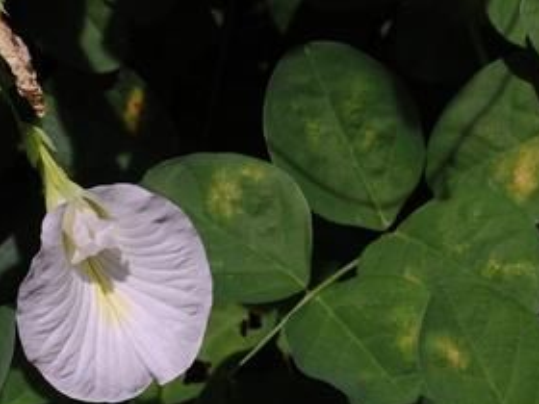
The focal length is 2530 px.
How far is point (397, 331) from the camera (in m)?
0.490
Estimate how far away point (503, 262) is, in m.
0.498
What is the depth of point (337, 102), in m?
0.511
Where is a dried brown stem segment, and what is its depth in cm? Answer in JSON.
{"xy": [16, 60], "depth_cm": 47.0}
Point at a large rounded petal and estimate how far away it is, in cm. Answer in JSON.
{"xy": [116, 301], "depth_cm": 47.8}
